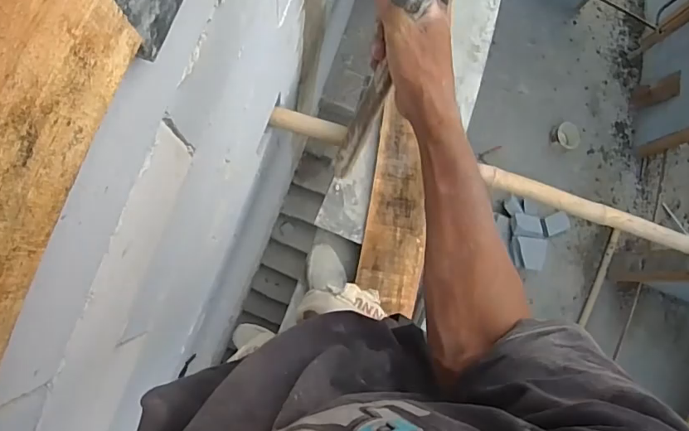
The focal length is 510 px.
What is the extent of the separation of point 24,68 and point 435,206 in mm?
332

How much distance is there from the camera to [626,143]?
137.23 inches

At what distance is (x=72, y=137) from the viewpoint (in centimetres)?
25.9

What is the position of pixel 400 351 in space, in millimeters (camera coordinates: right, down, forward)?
(60, 135, 497)

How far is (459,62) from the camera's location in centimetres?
142.0

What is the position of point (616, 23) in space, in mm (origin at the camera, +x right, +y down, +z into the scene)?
(2330, -1441, 3546)

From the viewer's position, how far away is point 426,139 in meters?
0.43

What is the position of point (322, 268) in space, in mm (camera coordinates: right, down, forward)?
(-55, 138, 1330)

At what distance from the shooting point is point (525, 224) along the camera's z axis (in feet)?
10.44

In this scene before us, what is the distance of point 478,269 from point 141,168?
0.33m

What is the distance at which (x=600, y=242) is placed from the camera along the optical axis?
3.35 meters

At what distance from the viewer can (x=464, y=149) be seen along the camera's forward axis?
0.42m

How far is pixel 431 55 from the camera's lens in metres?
0.41

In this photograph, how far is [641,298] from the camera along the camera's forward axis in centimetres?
387.1

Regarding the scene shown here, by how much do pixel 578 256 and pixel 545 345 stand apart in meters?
3.37
